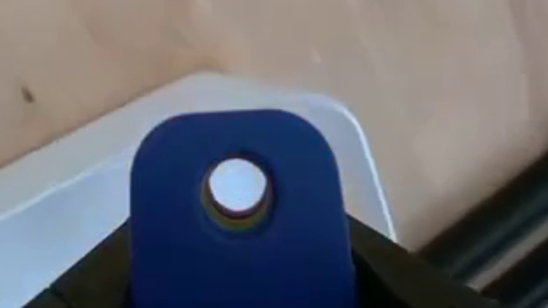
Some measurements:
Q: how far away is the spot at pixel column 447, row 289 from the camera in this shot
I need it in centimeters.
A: 7.8 cm
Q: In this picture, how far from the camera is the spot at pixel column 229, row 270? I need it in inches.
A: 3.0 in
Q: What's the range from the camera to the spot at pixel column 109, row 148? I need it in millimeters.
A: 216 mm
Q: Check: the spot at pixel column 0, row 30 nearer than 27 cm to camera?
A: Yes
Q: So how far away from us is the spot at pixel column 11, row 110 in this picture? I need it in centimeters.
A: 20.7 cm
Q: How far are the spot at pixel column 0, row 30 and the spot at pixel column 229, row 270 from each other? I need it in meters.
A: 0.164 m
